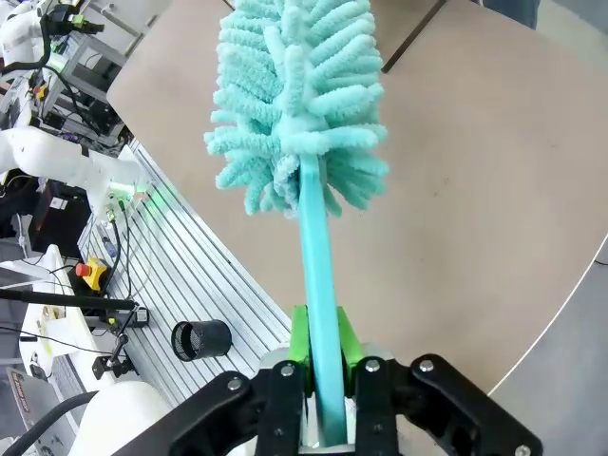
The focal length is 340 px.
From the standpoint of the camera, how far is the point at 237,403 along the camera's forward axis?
102 millimetres

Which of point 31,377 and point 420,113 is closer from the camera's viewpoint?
point 420,113

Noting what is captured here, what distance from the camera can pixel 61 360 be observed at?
2.621ft

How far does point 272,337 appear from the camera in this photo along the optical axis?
646 millimetres

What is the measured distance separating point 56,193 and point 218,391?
7.641 feet

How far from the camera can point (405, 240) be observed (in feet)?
1.415

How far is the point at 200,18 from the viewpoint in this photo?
733mm

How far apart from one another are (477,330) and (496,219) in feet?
0.455

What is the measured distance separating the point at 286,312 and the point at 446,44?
18.93 inches

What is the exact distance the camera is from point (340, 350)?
13.0cm

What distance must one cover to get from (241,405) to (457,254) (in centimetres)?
36.4

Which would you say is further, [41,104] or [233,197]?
[41,104]

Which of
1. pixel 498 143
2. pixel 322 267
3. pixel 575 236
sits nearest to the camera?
pixel 322 267

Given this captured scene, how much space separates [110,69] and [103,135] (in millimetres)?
744

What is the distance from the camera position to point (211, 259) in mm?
749

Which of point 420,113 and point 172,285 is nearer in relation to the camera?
point 420,113

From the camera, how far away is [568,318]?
90.6 cm

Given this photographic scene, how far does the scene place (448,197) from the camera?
1.357 feet

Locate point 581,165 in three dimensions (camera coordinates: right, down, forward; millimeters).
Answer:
(360, -91, 335)

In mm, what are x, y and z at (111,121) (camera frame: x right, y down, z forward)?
(-1361, -804, 2032)

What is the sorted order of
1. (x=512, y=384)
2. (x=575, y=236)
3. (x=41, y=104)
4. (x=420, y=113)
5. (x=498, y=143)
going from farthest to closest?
(x=41, y=104) → (x=512, y=384) → (x=420, y=113) → (x=498, y=143) → (x=575, y=236)

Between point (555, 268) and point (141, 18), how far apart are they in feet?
12.387

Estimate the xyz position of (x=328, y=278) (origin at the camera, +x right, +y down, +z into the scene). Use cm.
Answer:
(0.9, 1.6, 12.8)
